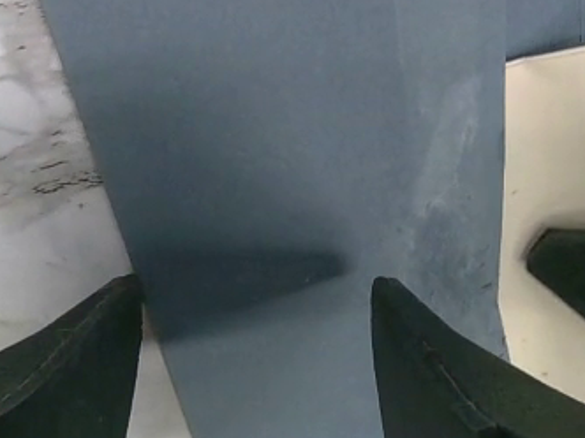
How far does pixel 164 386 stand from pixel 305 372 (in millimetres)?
35

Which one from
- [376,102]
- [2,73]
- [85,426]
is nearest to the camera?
[85,426]

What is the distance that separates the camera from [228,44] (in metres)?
0.137

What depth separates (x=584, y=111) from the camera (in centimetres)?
16.1

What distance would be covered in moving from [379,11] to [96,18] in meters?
0.057

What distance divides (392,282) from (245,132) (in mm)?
43

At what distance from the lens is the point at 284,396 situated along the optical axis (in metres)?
0.175

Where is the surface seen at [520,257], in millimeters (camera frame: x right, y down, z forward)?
(57, 10, 174)

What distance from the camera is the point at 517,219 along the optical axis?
169mm

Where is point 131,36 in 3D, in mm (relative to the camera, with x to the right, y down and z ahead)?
(-31, -35, 131)

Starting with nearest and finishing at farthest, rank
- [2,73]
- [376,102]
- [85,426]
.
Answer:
[85,426] → [2,73] → [376,102]

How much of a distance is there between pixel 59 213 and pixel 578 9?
4.79 inches

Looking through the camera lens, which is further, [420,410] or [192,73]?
[192,73]

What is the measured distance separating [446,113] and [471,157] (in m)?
0.013

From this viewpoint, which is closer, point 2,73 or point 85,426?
point 85,426

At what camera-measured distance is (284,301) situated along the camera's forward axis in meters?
0.164

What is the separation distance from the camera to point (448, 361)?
0.096 metres

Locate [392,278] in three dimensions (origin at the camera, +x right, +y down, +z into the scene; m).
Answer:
(0.022, 0.013, 0.153)

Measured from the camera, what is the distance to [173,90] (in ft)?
0.451

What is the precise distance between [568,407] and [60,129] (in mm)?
103

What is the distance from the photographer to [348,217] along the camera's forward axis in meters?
0.159

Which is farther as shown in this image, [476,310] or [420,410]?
[476,310]

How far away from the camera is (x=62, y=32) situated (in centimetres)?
12.8
